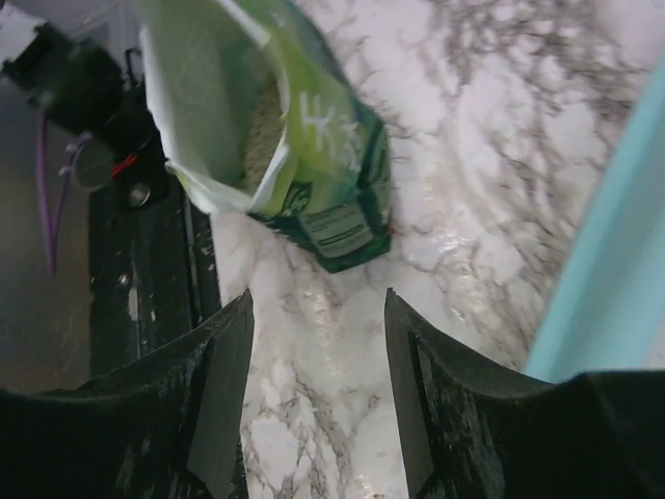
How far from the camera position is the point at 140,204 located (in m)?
0.470

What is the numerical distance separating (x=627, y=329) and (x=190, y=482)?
19.1 centimetres

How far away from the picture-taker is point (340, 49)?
46.3cm

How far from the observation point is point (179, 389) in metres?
0.078

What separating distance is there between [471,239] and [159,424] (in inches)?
12.59

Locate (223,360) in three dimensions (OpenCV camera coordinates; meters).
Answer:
(-0.030, 0.029, 0.108)

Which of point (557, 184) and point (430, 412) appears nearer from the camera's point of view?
point (430, 412)

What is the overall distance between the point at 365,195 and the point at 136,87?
0.401 metres

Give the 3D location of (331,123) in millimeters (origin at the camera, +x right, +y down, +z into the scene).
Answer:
(-2, -73, 233)

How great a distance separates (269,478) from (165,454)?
0.306 m

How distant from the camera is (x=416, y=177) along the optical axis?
0.385 m

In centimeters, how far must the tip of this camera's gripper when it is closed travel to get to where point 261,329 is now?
24.7

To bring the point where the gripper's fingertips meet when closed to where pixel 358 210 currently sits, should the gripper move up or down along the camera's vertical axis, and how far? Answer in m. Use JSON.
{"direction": "up", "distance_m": 0.051}

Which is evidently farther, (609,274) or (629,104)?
(629,104)

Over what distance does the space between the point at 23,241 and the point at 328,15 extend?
476 millimetres

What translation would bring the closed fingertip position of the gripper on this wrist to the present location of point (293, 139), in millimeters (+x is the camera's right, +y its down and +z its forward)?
(-14, -73, 47)

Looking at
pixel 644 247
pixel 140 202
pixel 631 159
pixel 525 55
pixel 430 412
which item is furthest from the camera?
pixel 140 202

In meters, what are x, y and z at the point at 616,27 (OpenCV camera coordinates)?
(0.261, -0.208, 0.374)

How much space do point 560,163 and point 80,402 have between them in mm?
385

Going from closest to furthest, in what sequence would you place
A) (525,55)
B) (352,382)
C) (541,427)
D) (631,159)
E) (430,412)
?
(541,427) < (430,412) < (631,159) < (352,382) < (525,55)

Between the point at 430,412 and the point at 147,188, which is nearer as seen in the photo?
the point at 430,412

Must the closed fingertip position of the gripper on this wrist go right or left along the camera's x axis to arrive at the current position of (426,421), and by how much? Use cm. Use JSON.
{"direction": "right", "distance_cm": 2.5}

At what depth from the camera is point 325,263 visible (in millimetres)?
362

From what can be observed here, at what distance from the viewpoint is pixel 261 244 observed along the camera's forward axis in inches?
16.18

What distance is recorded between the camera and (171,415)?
75mm

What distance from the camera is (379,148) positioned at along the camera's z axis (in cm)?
31.8

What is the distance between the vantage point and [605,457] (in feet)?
0.113
